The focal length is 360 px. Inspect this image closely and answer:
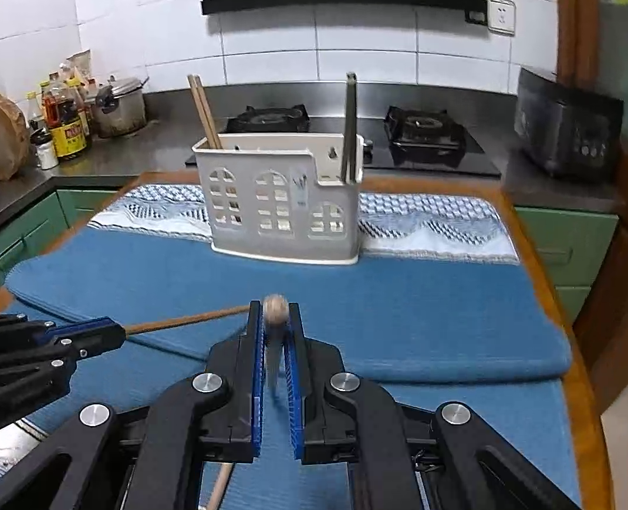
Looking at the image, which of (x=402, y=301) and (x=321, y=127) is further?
(x=321, y=127)

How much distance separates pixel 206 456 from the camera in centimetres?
6.9

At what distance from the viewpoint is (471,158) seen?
0.800 meters

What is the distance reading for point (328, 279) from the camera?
42.0cm

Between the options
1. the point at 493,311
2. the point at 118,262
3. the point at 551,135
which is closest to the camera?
the point at 493,311

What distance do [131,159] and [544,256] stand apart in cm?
111.2

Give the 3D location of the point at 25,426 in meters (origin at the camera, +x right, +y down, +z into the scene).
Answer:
(-0.266, 0.176, 0.235)

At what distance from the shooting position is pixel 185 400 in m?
0.073

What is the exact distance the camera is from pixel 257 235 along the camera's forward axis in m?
0.438

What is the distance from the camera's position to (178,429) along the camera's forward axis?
0.065 meters

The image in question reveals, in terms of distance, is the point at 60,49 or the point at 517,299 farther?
the point at 60,49

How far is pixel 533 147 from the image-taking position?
0.754 meters

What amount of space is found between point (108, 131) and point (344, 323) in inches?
44.58

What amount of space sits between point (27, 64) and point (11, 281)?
1038mm

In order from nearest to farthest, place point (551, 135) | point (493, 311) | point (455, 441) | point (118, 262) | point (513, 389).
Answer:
point (455, 441) < point (513, 389) < point (493, 311) < point (118, 262) < point (551, 135)

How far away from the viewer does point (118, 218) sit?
1.808 ft

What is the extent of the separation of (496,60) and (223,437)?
4.193ft

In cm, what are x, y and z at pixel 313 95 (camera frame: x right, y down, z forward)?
(0.6, -52.0, 110.5)

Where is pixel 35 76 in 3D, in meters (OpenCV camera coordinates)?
(-0.995, -0.635, 0.897)

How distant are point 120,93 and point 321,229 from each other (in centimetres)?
100.7

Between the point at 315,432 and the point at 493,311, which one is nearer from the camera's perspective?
the point at 315,432

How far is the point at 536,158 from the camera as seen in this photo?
757 mm

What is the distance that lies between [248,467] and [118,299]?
0.847 ft
